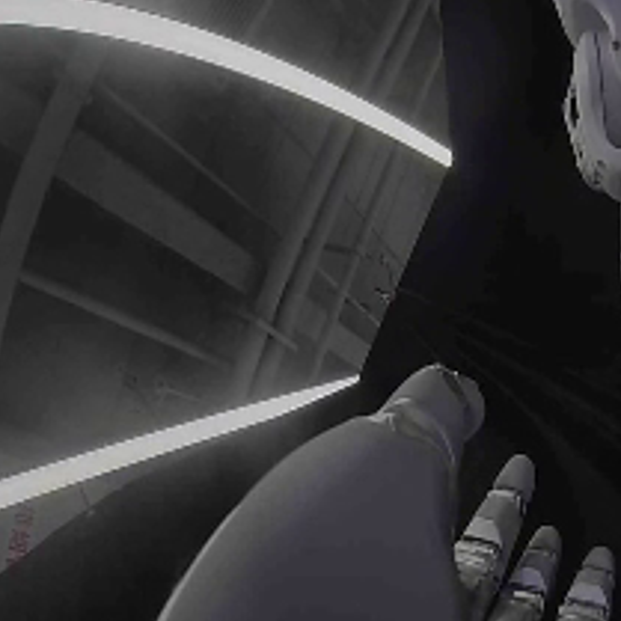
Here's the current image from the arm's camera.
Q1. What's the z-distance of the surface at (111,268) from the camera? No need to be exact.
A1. Somewhere near 86in.

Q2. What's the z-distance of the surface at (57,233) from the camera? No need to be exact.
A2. Somewhere near 77in.

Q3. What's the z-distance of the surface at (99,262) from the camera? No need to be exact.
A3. Somewhere near 84in.

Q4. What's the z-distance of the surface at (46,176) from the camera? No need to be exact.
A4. Somewhere near 72in.

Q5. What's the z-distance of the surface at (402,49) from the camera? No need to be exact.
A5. Somewhere near 124in.

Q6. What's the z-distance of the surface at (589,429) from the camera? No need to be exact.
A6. Somewhere near 33in.

